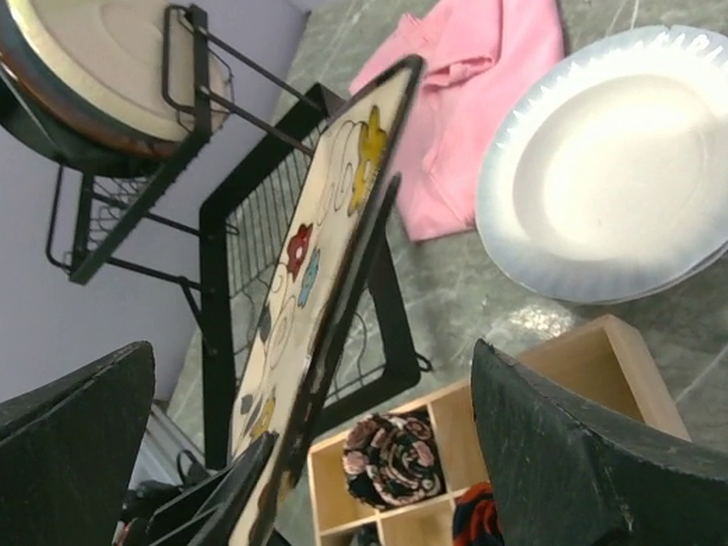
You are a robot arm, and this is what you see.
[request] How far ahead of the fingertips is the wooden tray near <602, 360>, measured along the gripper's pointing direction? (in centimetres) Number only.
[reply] 13.3
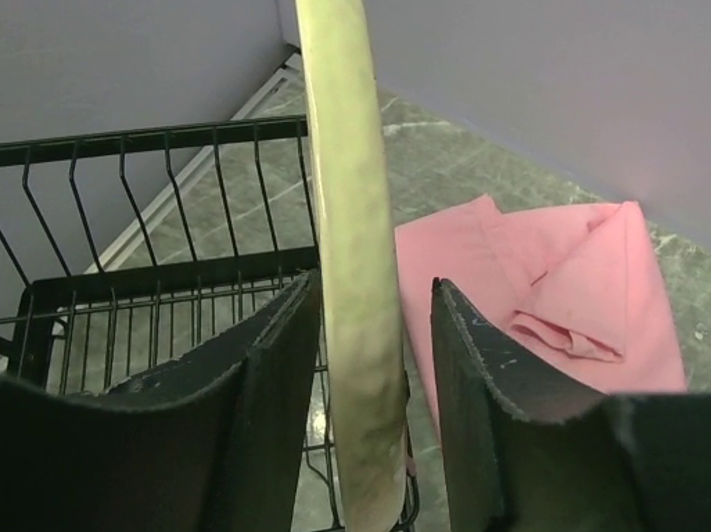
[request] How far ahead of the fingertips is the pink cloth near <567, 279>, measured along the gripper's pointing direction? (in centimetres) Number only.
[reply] 19.7
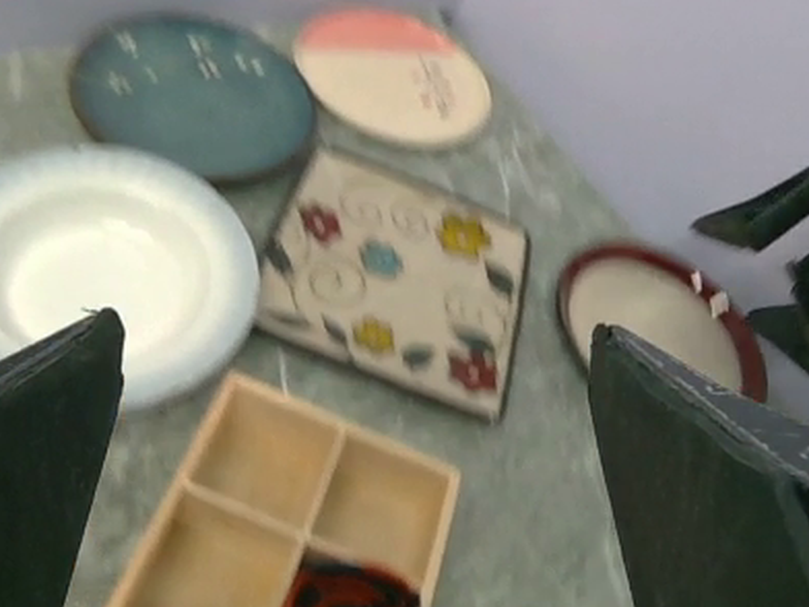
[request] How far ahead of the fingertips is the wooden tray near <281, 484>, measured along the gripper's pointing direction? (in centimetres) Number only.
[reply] 12.9
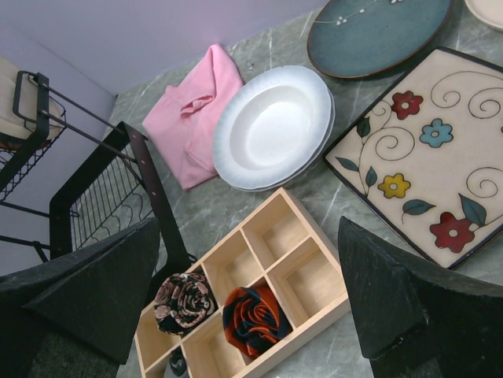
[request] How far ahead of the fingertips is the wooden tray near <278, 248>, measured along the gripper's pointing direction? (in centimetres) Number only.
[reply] 13.0
